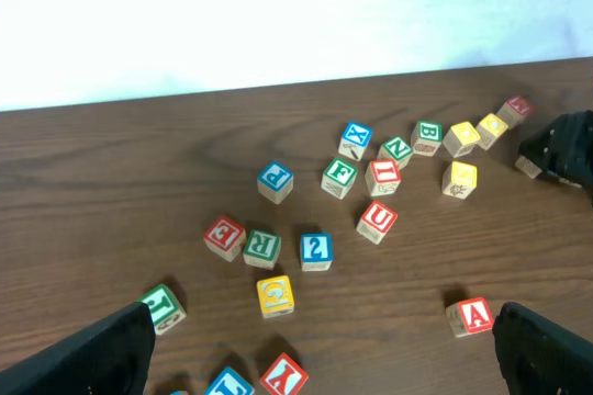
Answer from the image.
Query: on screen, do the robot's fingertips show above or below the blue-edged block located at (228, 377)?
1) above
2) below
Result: 1)
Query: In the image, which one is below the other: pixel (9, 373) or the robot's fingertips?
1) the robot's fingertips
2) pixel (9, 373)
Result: 2)
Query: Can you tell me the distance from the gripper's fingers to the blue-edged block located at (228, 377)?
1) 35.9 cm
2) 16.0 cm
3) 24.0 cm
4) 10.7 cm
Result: 3)
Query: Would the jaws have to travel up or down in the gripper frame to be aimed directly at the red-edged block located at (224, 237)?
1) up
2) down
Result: 2)
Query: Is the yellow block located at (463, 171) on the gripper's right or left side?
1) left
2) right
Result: 2)
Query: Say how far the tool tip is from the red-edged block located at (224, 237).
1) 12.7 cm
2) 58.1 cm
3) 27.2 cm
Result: 3)
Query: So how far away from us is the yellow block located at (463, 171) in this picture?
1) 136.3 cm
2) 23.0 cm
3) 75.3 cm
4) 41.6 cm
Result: 4)
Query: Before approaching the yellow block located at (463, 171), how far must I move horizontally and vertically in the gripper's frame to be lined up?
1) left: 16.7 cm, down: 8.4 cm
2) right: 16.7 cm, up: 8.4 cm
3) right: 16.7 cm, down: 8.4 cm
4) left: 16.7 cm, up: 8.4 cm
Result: 3)
